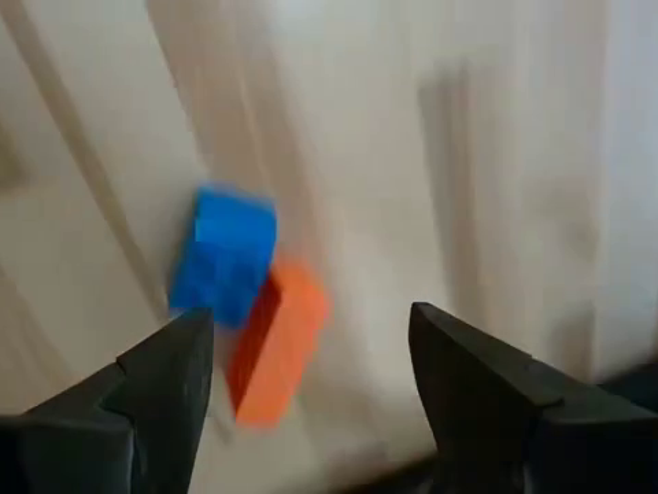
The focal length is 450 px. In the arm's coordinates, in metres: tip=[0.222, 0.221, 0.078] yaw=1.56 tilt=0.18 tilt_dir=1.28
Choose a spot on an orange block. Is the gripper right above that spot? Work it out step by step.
Orange block: pixel (278, 342)
Where the gripper would land: (264, 228)
Gap right in the picture ~ 0.003 m
Gap up in the picture ~ -0.042 m
Picture right, in the arm's axes = (cos(yaw), sin(yaw)) = (cos(1.56), sin(1.56)) = (0.011, 1.000)
Picture up, in the arm's axes = (-sin(yaw), cos(yaw)) = (-1.000, 0.011)
Move = gap right * picture right + gap up * picture up = 0.003 * (0.011, 1.000) + (-0.042) * (-1.000, 0.011) = (0.042, 0.003) m
Goal = tip + move = (0.222, 0.221) + (0.042, 0.003) = (0.264, 0.224) m
Distance to move = sqrt(0.042**2 + 0.003**2) = 0.042 m
Lined up (within 0.02 m)? 0.042 >= 0.02, so no
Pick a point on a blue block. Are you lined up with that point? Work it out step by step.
Blue block: pixel (224, 254)
Where the gripper would land: (264, 228)
Gap right in the picture ~ -0.016 m
Gap up in the picture ~ -0.008 m
Picture right, in the arm's axes = (cos(yaw), sin(yaw)) = (cos(1.56), sin(1.56)) = (0.011, 1.000)
Picture up, in the arm's axes = (-sin(yaw), cos(yaw)) = (-1.000, 0.011)
Move = gap right * picture right + gap up * picture up = -0.016 * (0.011, 1.000) + (-0.008) * (-1.000, 0.011) = (0.008, -0.016) m
Goal = tip + move = (0.222, 0.221) + (0.008, -0.016) = (0.230, 0.205) m
Distance to move = sqrt(0.008**2 + (-0.016)**2) = 0.018 m
Lined up (within 0.02 m)? 0.018 < 0.02, so yes
